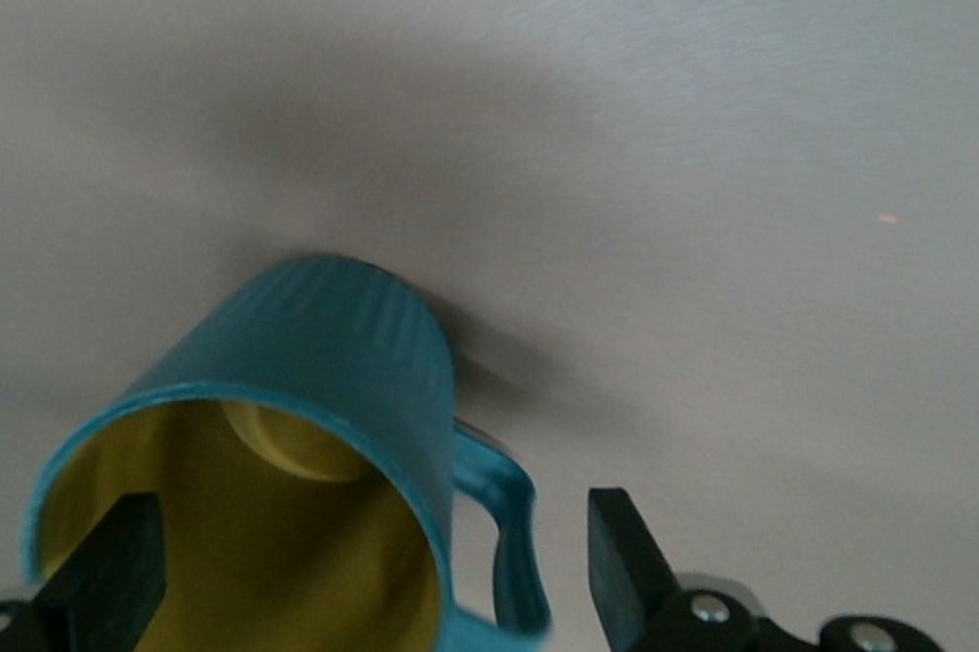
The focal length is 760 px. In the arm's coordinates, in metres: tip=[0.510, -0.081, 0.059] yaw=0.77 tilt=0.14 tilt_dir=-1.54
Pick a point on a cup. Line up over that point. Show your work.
Cup: pixel (306, 454)
Going straight down, the gripper lands at: (404, 397)
Offset right in the image ≈ -0.029 m
Offset up in the image ≈ -0.018 m
Image right, in the arm's axes = (cos(yaw), sin(yaw)) = (cos(0.77), sin(0.77)) = (0.718, 0.696)
Image up, in the arm's axes = (-sin(yaw), cos(yaw)) = (-0.696, 0.718)
Move = offset right × image right + offset up × image up = -0.029 × (0.718, 0.696) + (-0.018) × (-0.696, 0.718) = (-0.008, -0.033) m
New position = tip + move = (0.510, -0.081) + (-0.008, -0.033) = (0.502, -0.114) m
Distance to move = √((-0.008)² + (-0.033)²) = 0.034 m
Lined up already (within 0.02 m)? 0.034 ≥ 0.02, so no
